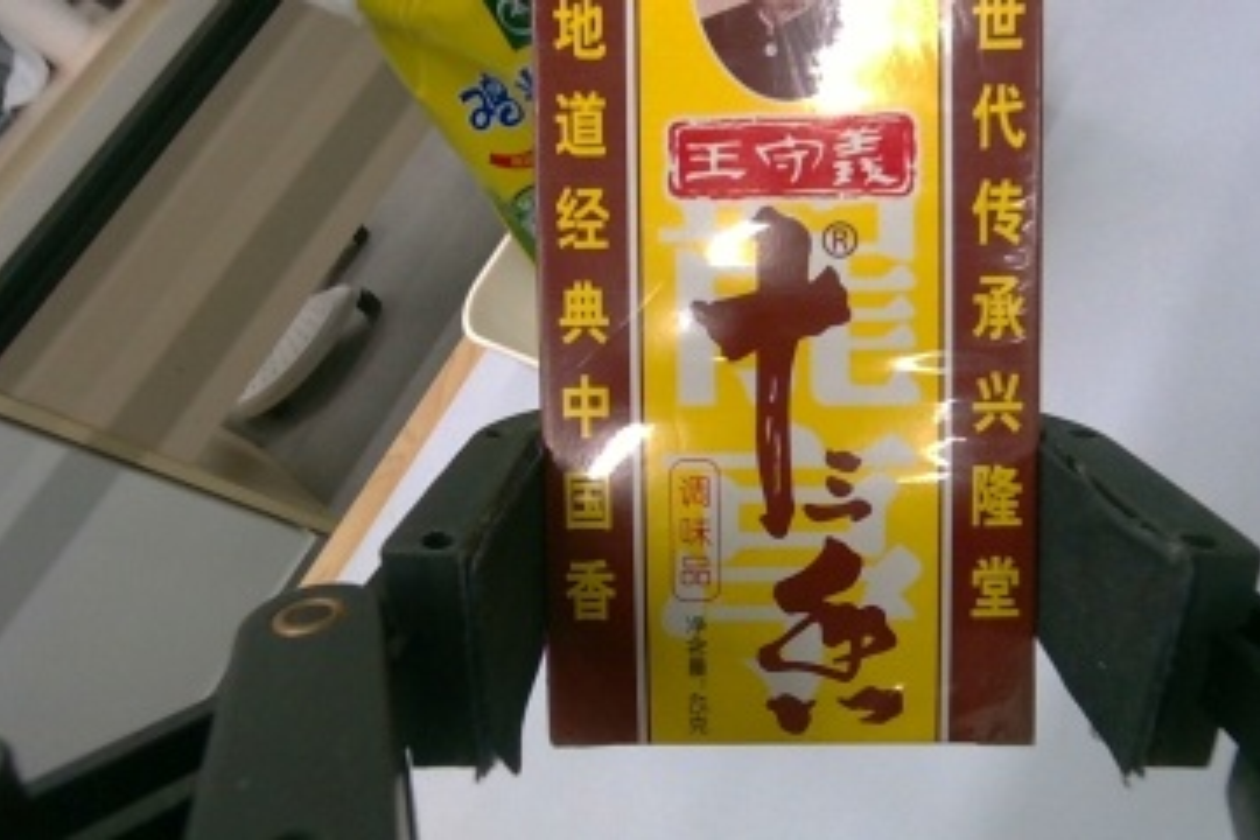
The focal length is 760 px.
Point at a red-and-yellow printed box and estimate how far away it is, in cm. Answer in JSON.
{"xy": [789, 141], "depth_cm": 7.8}
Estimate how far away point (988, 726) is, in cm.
8.3
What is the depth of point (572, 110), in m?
0.078
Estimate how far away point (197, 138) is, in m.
1.161
